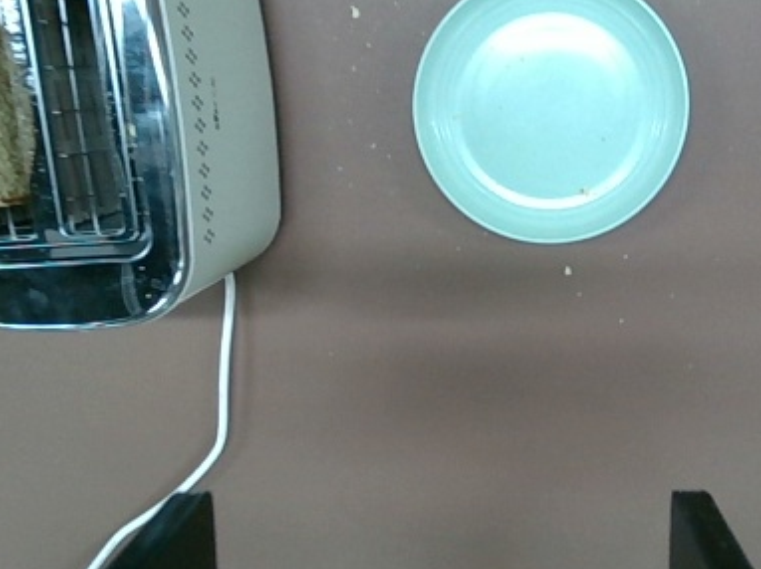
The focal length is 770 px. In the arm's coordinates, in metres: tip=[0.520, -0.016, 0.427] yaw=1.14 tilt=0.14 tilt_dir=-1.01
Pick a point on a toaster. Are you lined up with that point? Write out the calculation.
Toaster: at (126, 8)
Going straight down, the gripper lands at: (523, 183)
Offset right in the image ≈ -0.203 m
Offset up in the image ≈ 0.123 m
Image right, in the arm's axes = (cos(yaw), sin(yaw)) = (cos(1.14), sin(1.14)) = (0.418, 0.909)
Image up, in the arm's axes = (-sin(yaw), cos(yaw)) = (-0.909, 0.418)
Move = offset right · image right + offset up · image up = -0.203 · (0.418, 0.909) + 0.123 · (-0.909, 0.418) = (-0.197, -0.133) m
Target = tip + move = (0.520, -0.016) + (-0.197, -0.133) = (0.323, -0.149) m
Distance to move = √((-0.197)² + (-0.133)²) = 0.238 m
Lined up (within 0.02 m)? 0.238 ≥ 0.02, so no
